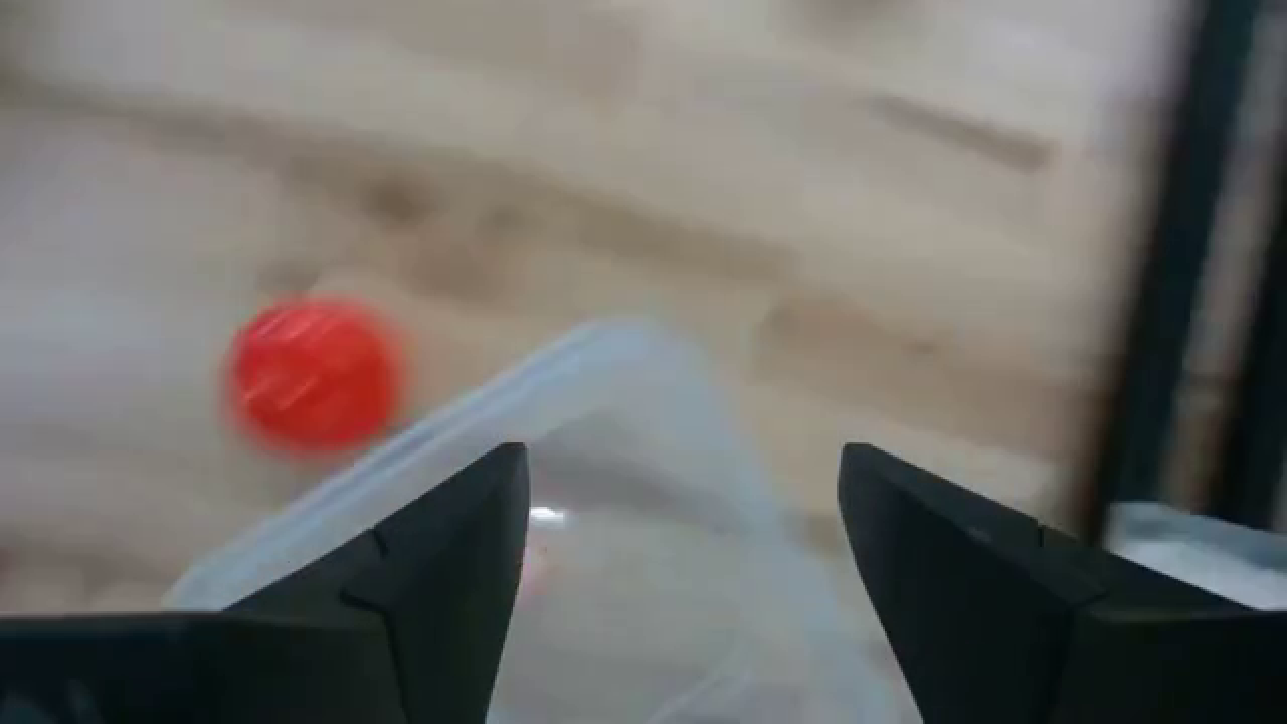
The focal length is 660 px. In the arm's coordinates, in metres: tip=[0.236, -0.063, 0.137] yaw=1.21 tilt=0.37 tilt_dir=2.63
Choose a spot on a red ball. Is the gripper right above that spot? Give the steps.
Red ball: at (314, 379)
Where the gripper would land: (648, 411)
Offset right in the picture ~ -0.126 m
Offset up in the picture ~ 0.012 m
Picture right, in the arm's axes = (cos(yaw), sin(yaw)) = (cos(1.21), sin(1.21)) = (0.353, 0.936)
Picture up, in the arm's axes = (-sin(yaw), cos(yaw)) = (-0.936, 0.353)
Move = offset right * picture right + offset up * picture up = -0.126 * (0.353, 0.936) + 0.012 * (-0.936, 0.353) = (-0.056, -0.114) m
New position = tip + move = (0.236, -0.063) + (-0.056, -0.114) = (0.180, -0.177) m
Distance to move = sqrt((-0.056)**2 + (-0.114)**2) = 0.127 m
Lined up (within 0.02 m)? 0.127 >= 0.02, so no
